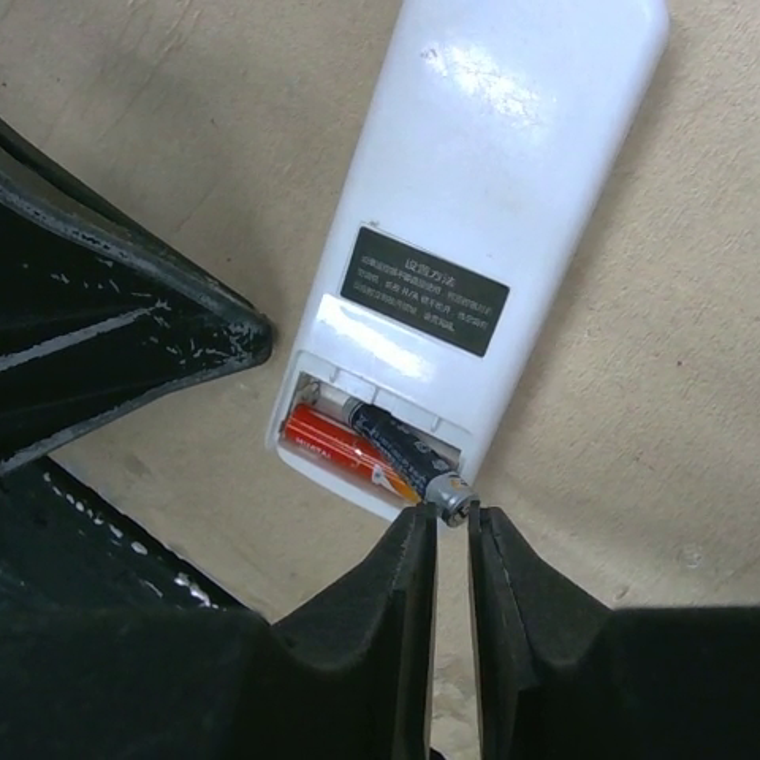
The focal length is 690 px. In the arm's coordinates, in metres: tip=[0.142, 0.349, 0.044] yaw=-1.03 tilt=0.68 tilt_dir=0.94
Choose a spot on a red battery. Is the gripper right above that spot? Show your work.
Red battery: pixel (312, 431)
Spot straight below the gripper: (475, 486)
Offset right in the image ≈ -0.044 m
Offset up in the image ≈ 0.010 m
Image right, in the arm's axes = (cos(yaw), sin(yaw)) = (cos(-1.03), sin(-1.03)) = (0.515, -0.857)
Image up, in the arm's axes = (-sin(yaw), cos(yaw)) = (0.857, 0.515)
Move = offset right × image right + offset up × image up = -0.044 × (0.515, -0.857) + 0.010 × (0.857, 0.515) = (-0.014, 0.043) m
Goal = tip + move = (0.142, 0.349) + (-0.014, 0.043) = (0.128, 0.392) m
Distance to move = √((-0.014)² + 0.043²) = 0.045 m
Lined up (within 0.02 m)? 0.045 ≥ 0.02, so no
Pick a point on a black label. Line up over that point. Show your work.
Black label: pixel (406, 284)
Spot straight below the gripper: (475, 486)
Offset right in the image ≈ -0.016 m
Offset up in the image ≈ 0.048 m
Image right, in the arm's axes = (cos(yaw), sin(yaw)) = (cos(-1.03), sin(-1.03)) = (0.515, -0.857)
Image up, in the arm's axes = (-sin(yaw), cos(yaw)) = (0.857, 0.515)
Move = offset right × image right + offset up × image up = -0.016 × (0.515, -0.857) + 0.048 × (0.857, 0.515) = (0.033, 0.038) m
Goal = tip + move = (0.142, 0.349) + (0.033, 0.038) = (0.175, 0.387) m
Distance to move = √(0.033² + 0.038²) = 0.050 m
Lined up to begin with (within 0.02 m)? 0.050 ≥ 0.02, so no
